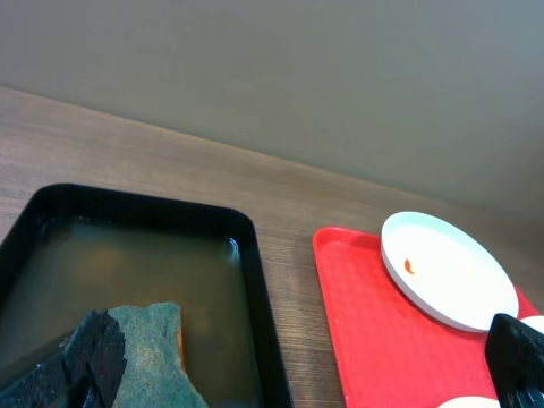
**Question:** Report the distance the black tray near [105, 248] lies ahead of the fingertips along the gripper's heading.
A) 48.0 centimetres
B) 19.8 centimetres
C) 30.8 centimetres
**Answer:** B) 19.8 centimetres

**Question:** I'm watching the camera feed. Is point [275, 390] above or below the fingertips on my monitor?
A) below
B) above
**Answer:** A) below

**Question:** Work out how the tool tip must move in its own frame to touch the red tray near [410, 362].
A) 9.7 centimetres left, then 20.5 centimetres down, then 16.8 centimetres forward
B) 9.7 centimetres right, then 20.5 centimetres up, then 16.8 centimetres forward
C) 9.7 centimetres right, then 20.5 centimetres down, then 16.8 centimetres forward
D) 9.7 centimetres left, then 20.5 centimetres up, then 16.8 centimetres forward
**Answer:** C) 9.7 centimetres right, then 20.5 centimetres down, then 16.8 centimetres forward

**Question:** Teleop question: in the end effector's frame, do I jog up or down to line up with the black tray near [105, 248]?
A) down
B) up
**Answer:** A) down

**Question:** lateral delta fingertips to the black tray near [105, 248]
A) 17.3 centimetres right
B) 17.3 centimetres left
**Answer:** B) 17.3 centimetres left

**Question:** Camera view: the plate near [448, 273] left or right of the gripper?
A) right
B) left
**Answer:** A) right

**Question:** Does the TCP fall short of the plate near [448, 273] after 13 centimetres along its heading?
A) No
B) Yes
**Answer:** B) Yes

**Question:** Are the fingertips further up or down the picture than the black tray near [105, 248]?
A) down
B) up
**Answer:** A) down

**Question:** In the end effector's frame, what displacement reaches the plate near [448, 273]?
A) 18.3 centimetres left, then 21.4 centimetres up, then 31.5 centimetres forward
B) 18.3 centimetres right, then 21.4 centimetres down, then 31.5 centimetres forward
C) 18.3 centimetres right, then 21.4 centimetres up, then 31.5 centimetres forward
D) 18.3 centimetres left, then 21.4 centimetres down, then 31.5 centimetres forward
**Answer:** B) 18.3 centimetres right, then 21.4 centimetres down, then 31.5 centimetres forward

